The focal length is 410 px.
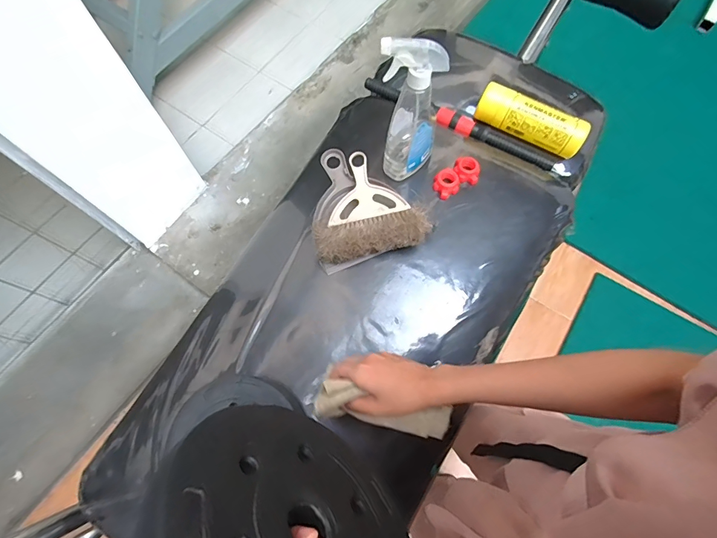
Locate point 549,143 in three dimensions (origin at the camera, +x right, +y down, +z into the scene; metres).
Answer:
(0.340, -0.223, 0.727)

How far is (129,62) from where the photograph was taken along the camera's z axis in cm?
157.9

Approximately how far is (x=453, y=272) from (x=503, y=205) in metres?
0.156

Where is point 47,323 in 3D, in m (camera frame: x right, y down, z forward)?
(-0.958, 0.169, 1.260)

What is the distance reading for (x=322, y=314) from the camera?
0.651 m

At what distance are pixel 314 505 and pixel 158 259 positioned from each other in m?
1.216

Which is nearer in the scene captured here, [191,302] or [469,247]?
[469,247]

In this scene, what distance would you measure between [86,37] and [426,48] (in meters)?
0.734

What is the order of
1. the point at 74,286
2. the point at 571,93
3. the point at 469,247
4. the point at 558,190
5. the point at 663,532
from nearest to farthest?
the point at 663,532, the point at 469,247, the point at 558,190, the point at 571,93, the point at 74,286

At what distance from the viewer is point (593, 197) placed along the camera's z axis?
5.772 feet

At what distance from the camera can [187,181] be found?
1.296 metres

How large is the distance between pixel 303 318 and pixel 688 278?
5.594ft

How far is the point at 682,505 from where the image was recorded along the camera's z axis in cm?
19.0

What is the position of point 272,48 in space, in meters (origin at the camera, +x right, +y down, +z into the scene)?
(-0.427, -1.095, 2.027)

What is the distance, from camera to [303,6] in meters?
2.051

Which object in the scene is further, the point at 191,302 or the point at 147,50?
the point at 147,50

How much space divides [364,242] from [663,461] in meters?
0.449

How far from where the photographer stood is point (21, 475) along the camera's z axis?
1.102 meters

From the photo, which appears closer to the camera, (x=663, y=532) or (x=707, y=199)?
(x=663, y=532)

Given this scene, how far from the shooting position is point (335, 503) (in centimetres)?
28.3

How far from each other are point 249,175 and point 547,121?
0.995m

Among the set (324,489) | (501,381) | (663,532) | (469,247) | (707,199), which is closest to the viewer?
(663,532)

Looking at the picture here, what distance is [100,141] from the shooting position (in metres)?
0.987
